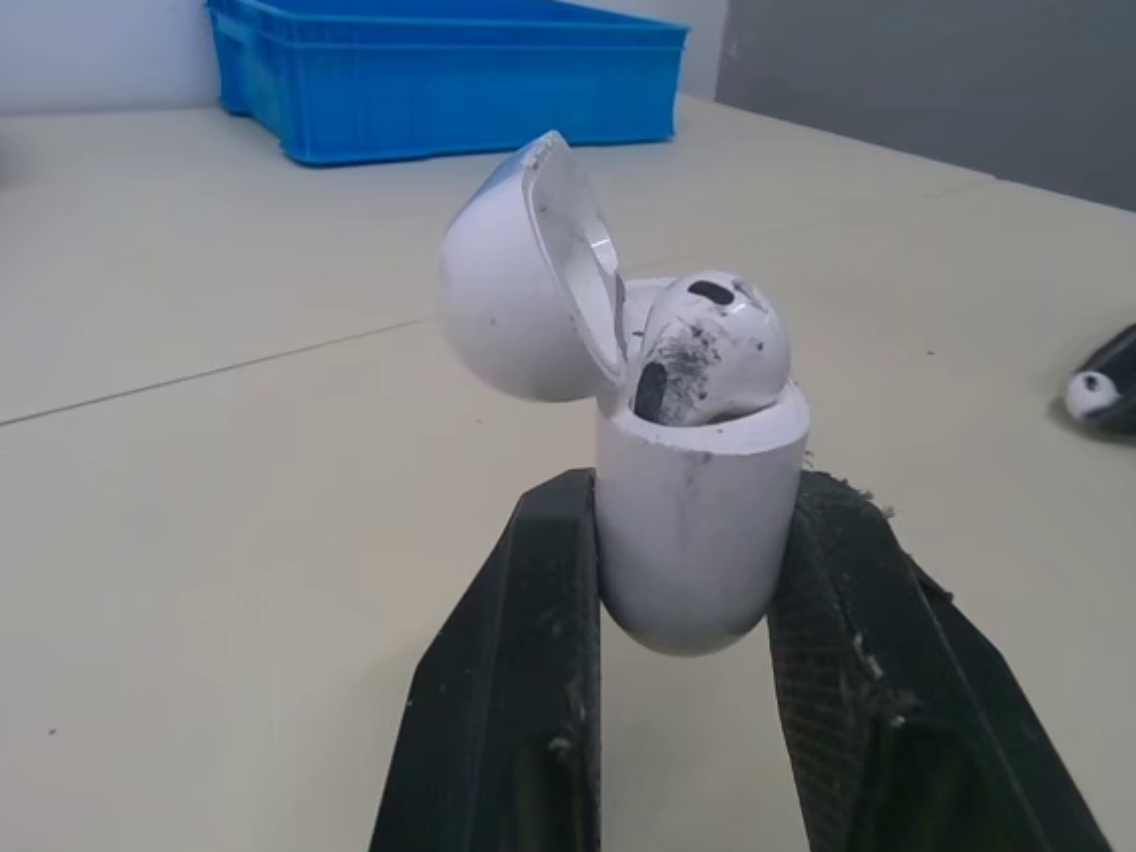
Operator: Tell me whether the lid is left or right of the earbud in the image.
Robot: left
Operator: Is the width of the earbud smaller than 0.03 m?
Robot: Yes
